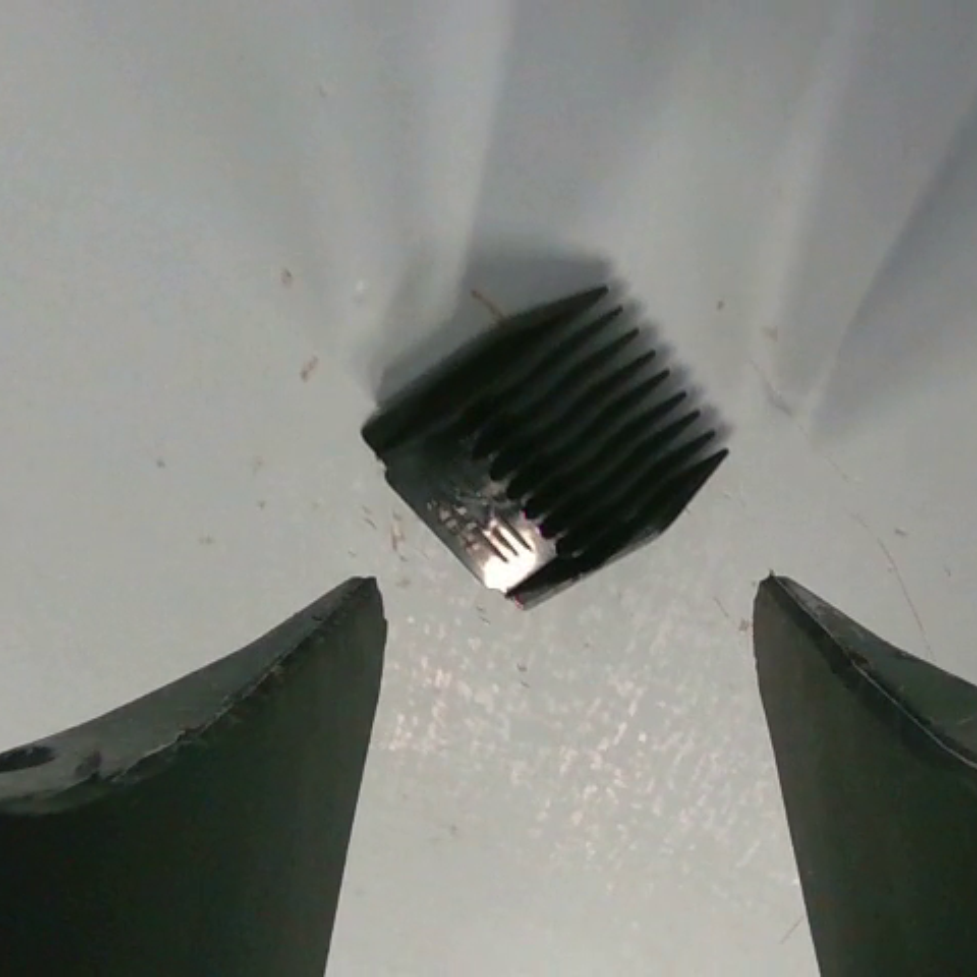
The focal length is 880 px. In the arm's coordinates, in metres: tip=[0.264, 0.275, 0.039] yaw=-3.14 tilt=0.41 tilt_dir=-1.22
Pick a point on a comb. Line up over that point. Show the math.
Comb: pixel (548, 448)
Going straight down, the gripper lands at: (579, 548)
Offset right in the image ≈ -0.006 m
Offset up in the image ≈ 0.018 m
Image right, in the arm's axes = (cos(yaw), sin(yaw)) = (cos(-3.14), sin(-3.14)) = (-1.000, -0.002)
Image up, in the arm's axes = (-sin(yaw), cos(yaw)) = (0.002, -1.000)
Move = offset right × image right + offset up × image up = -0.006 × (-1.000, -0.002) + 0.018 × (0.002, -1.000) = (0.006, -0.018) m
New position = tip + move = (0.264, 0.275) + (0.006, -0.018) = (0.270, 0.257) m
Length of the move = √(0.006² + (-0.018)²) = 0.019 m
Already lined up (within 0.02 m)? 0.019 < 0.02, so yes
